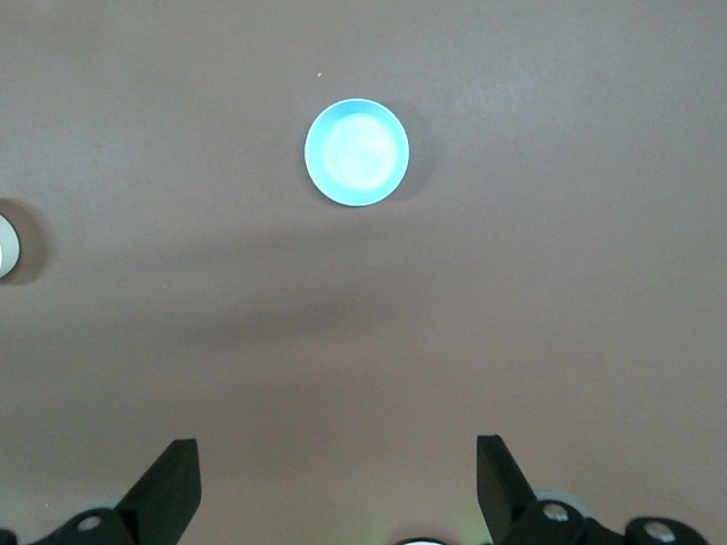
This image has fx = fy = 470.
(1) distance camera the blue bowl at pixel column 356, row 153
A: 260 mm
B: 175 mm
C: 386 mm
D: 572 mm
Solution: D
(2) Which is farther from the spot the photo was taken from, the spot at column 391, row 544 or the spot at column 548, row 66?
A: the spot at column 391, row 544
B: the spot at column 548, row 66
Solution: A
(3) What's the depth to the spot at column 132, row 383?
A: 1140 mm
B: 232 mm
C: 671 mm
D: 395 mm
Solution: C
(4) From the camera, how far is the spot at column 117, row 23?
A: 1224 mm
B: 835 mm
C: 569 mm
D: 388 mm
Solution: C
(5) Along the viewing direction, how far away is the spot at column 117, row 298?
A: 646 mm
B: 981 mm
Solution: A
